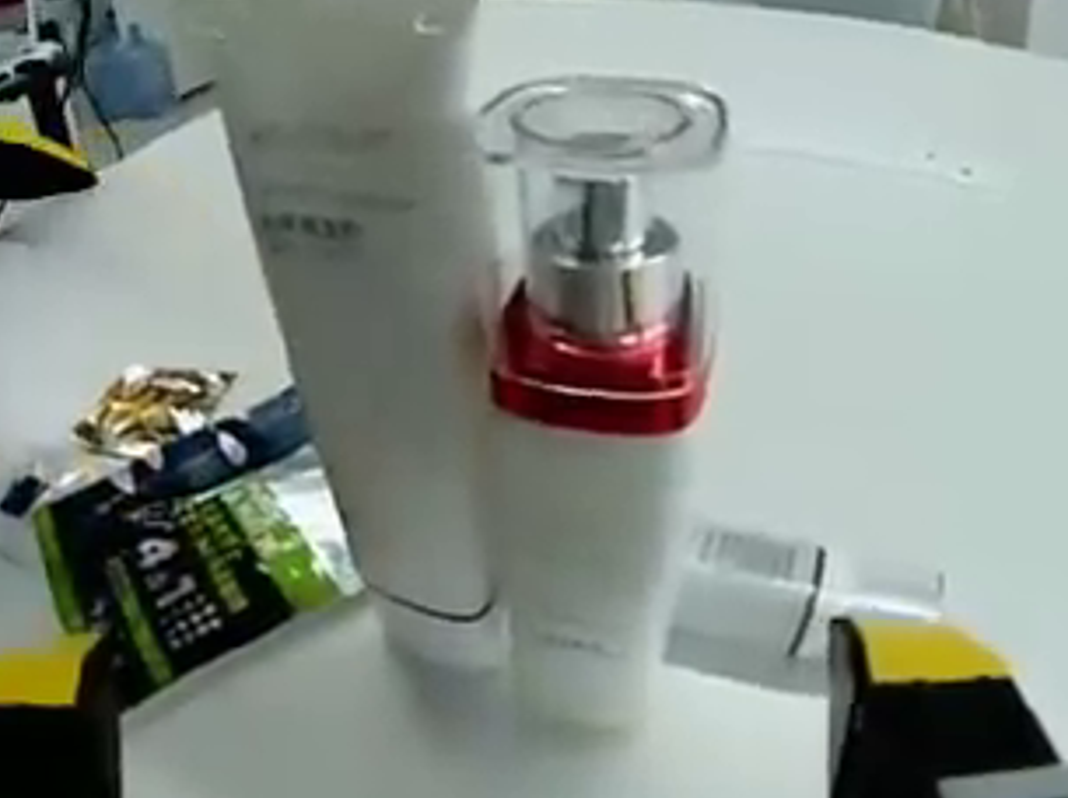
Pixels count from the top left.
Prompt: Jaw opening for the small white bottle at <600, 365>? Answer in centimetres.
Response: Around 3cm, I'd say.

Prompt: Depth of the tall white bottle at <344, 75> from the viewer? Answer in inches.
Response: It's roughly 5in from the lens.

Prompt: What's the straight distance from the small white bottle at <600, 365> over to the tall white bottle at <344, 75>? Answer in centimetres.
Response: About 6cm.

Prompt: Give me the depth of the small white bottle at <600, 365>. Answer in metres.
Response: Roughly 0.12m.

